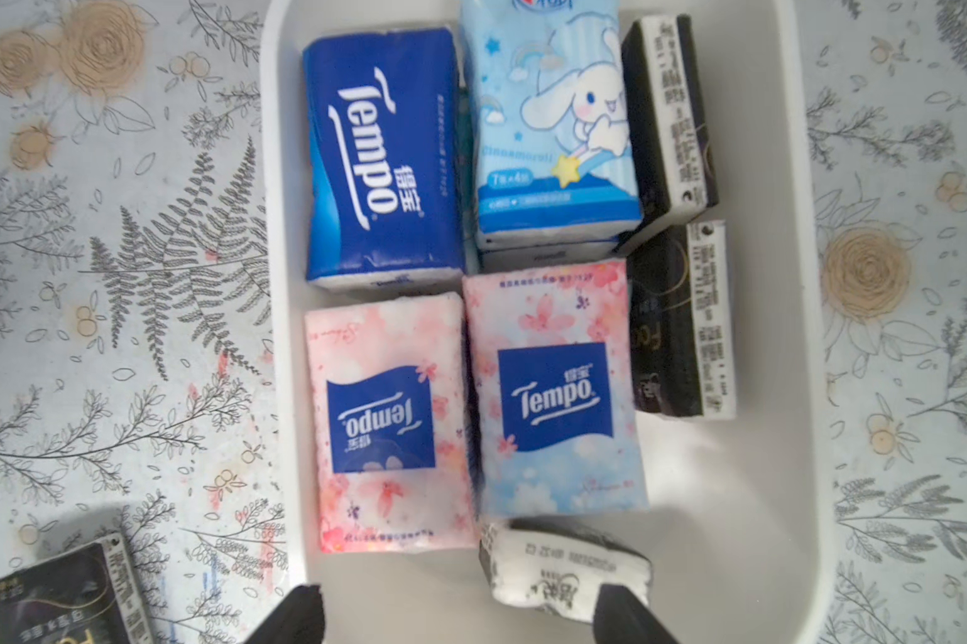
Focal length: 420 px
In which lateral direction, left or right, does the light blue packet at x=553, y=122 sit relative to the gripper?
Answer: right
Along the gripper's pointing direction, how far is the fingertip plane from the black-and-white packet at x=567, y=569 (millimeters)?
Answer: about 25 mm
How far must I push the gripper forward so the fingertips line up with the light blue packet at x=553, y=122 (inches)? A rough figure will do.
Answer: about 3 in
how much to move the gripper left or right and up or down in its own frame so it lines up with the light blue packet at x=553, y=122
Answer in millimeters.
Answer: right by 27 mm, then up by 93 mm
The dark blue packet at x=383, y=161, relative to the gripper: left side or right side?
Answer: left
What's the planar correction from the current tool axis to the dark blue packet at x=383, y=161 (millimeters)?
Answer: left by 24 mm, then up by 83 mm
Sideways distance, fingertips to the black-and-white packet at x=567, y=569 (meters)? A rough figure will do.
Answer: right by 0.03 m
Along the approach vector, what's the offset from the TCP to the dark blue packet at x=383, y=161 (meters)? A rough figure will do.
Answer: about 0.08 m
